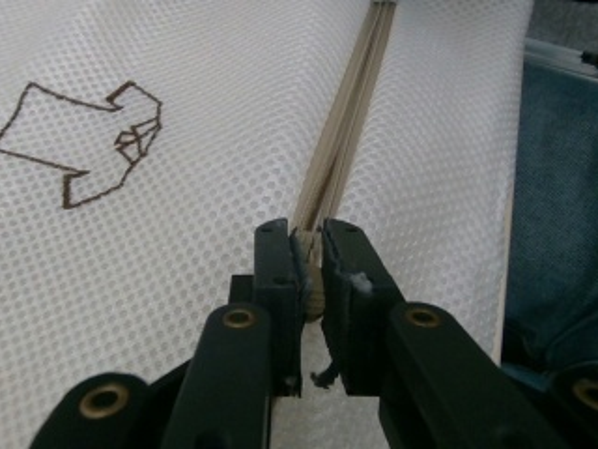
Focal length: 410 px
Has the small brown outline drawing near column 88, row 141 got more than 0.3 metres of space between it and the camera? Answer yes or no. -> no
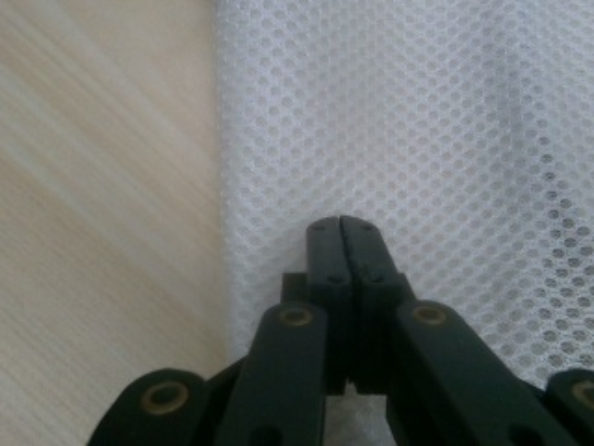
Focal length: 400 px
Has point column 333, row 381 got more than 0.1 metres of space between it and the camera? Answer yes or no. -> no
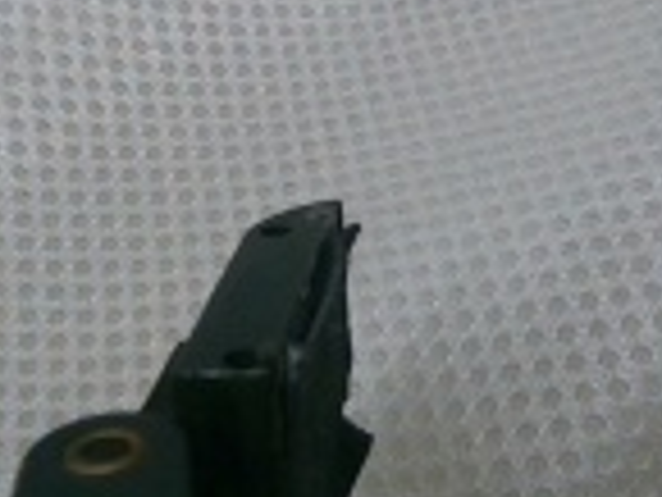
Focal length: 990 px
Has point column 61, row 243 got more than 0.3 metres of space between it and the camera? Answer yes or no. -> no
